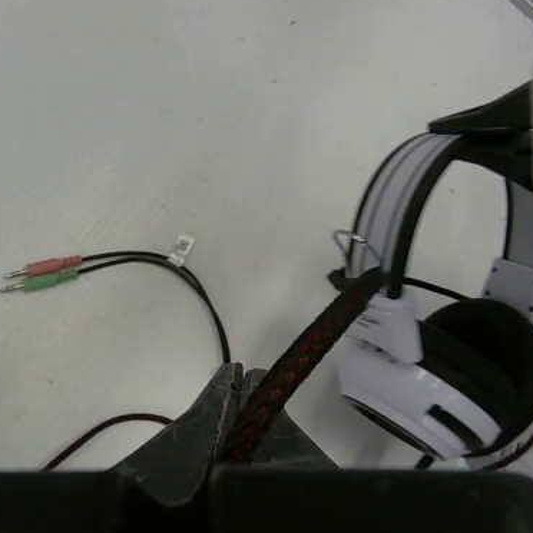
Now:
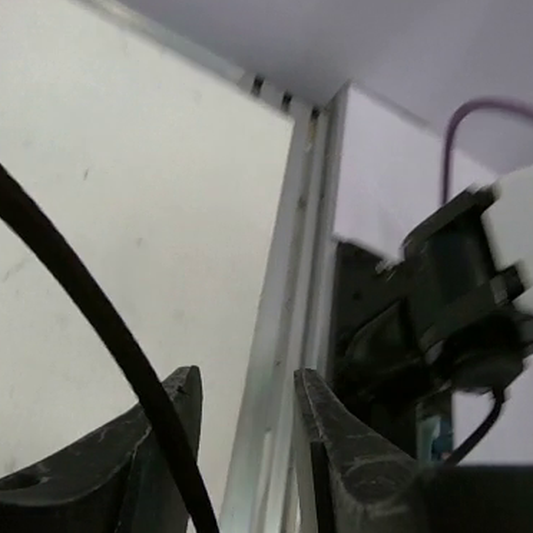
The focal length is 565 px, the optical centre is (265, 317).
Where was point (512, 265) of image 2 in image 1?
moved
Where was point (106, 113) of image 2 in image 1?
[480, 66]
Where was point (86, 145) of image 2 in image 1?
[465, 89]
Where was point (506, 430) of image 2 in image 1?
out of view
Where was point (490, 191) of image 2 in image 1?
moved
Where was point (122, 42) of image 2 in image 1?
[498, 7]
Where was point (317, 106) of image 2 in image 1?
out of view
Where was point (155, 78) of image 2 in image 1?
[515, 40]
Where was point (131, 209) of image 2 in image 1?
hidden
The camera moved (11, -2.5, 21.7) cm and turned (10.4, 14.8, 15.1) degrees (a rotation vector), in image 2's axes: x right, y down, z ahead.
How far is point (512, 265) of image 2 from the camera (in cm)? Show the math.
Same point in image 1: it moved, so can't triangulate
Depth ≈ 24.9 cm
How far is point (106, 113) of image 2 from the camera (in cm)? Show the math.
Same point in image 1: (480, 66)
Lens distortion: small
Without the rotation = (480, 66) rotated by (-10.4, -14.8, -15.1) degrees = (267, 165)
Parallax in x = 267 − 106 = 161 px
Pixels from centre = 267 − 265 = 2 px
Depth = (focal length × move right − pixels from centre × move ahead) / parallax = (565 × 11 − 2 × 21.7) / 161 = (6215 − 43.4) / 161 = 6171.6 / 161 = 38.3 cm
